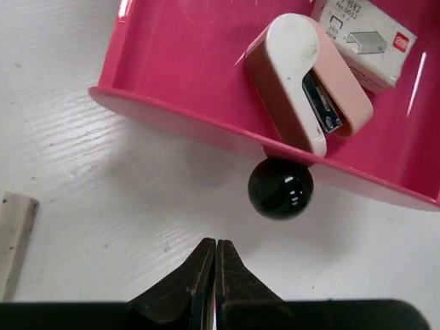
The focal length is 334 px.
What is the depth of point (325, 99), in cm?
15.5
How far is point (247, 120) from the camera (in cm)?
16.8
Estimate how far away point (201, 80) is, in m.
0.16
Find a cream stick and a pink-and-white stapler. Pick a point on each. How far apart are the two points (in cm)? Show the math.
Cream stick: pixel (7, 246), depth ≈ 15.6 cm
Pink-and-white stapler: pixel (304, 80), depth ≈ 15.1 cm
Offset in the image plane ≈ 15.9 cm
Depth offset = 15.6 − 15.1 = 0.5 cm
Straight-line distance = √(offset in the image plane² + depth offset²) = √(15.9² + 0.5²) = 15.9 cm
